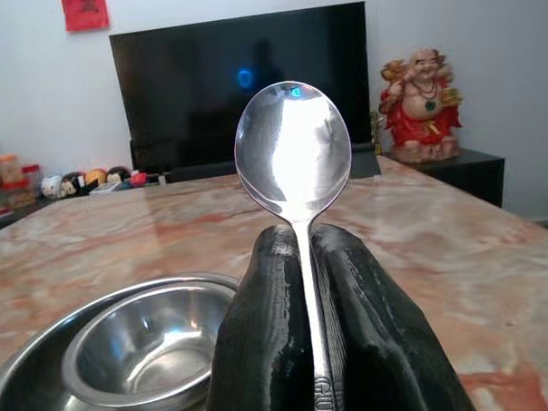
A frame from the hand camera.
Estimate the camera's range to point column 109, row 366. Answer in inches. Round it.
Around 10 in.
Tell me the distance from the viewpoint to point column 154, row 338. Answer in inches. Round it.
Around 11 in.
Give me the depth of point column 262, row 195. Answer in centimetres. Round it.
Around 12 cm.
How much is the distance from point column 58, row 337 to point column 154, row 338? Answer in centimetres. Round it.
Around 7 cm.
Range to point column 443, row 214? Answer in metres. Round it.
Around 0.50 m.
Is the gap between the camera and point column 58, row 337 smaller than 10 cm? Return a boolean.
False
